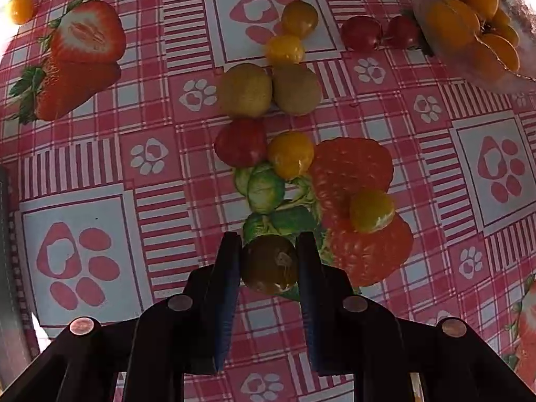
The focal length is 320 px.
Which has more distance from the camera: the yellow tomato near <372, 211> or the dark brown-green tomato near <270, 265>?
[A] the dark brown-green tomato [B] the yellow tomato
B
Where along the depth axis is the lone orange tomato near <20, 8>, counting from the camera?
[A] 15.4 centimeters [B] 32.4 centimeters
A
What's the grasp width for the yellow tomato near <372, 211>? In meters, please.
0.022 meters.
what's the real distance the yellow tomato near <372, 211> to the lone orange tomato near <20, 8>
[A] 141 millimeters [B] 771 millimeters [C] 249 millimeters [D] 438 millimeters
C
